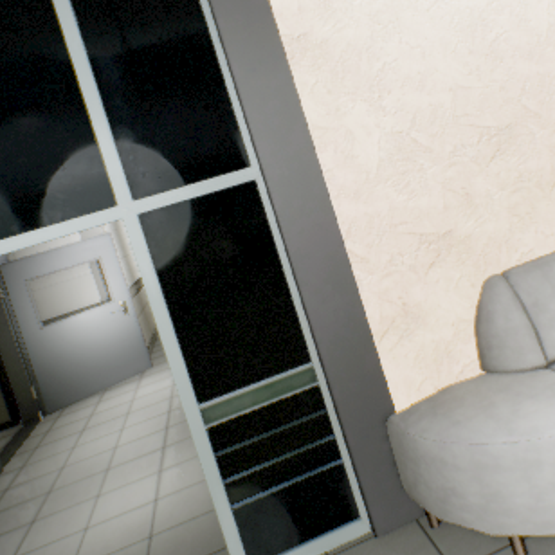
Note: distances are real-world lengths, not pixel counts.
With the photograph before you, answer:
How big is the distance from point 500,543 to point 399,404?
0.78 m

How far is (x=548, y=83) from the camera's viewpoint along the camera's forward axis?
10.2ft

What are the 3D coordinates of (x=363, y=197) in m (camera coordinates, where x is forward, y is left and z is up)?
(3.05, -0.47, 0.45)

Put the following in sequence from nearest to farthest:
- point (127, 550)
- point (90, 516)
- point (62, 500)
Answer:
point (127, 550) → point (90, 516) → point (62, 500)

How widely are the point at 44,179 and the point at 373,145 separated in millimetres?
1682

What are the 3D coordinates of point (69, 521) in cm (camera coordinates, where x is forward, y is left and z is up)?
(479, 151, -177)

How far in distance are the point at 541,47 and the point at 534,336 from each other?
5.44 feet

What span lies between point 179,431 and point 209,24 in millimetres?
4074

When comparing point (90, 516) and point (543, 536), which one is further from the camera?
point (90, 516)

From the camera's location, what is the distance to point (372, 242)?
10.1ft

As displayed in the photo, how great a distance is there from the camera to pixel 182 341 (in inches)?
121

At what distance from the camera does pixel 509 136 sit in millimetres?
3123

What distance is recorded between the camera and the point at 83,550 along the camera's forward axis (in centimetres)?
427

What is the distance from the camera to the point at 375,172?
120 inches

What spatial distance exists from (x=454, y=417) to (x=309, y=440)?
0.83 metres

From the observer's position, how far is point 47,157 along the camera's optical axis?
2.90 metres

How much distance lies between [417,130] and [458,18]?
696 mm

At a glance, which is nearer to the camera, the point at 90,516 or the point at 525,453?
the point at 525,453

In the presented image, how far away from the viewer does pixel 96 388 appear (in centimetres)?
838

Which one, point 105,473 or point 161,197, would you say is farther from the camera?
point 105,473

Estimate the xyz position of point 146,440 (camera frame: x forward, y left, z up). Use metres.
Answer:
(5.93, 1.20, -1.50)

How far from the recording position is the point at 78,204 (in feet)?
9.67

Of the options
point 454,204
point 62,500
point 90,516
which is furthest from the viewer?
point 62,500
